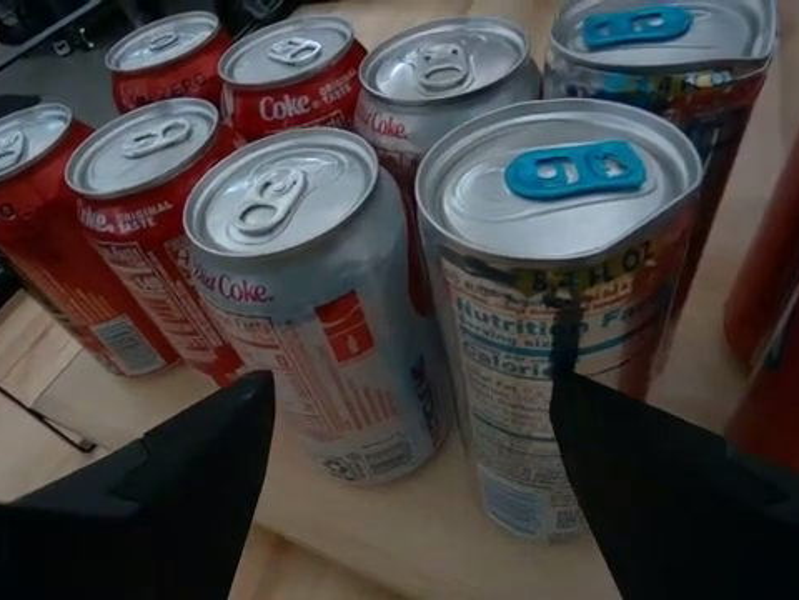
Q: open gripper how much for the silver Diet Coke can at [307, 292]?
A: 5.8 cm
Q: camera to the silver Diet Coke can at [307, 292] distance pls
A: 13.5 cm
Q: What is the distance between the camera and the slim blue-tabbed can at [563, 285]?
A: 9.7 cm
